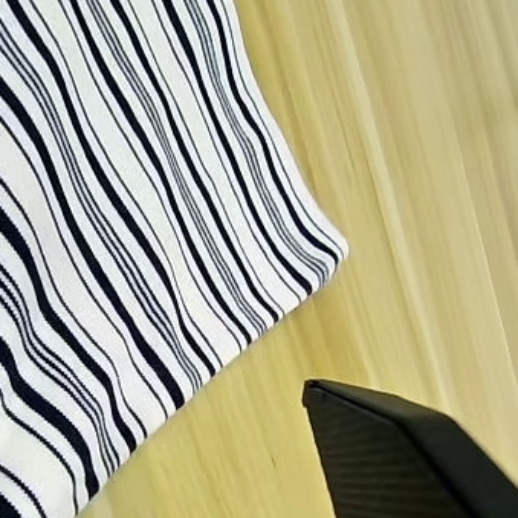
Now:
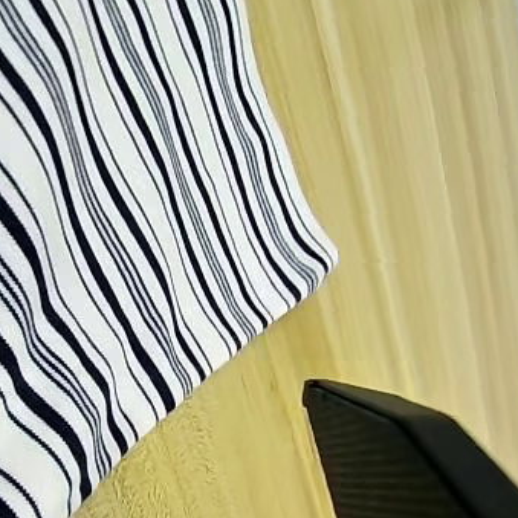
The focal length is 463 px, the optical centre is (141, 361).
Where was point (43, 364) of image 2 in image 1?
moved
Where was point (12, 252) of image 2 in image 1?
moved
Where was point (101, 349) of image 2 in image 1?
moved
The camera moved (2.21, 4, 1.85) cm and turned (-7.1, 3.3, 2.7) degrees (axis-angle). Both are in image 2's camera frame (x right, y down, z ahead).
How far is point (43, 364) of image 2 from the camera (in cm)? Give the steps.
Same point in image 1: it moved, so can't triangulate
Estimated depth ≈ 11.2 cm
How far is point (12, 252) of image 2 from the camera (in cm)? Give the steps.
Same point in image 1: it moved, so can't triangulate
Estimated depth ≈ 11.0 cm
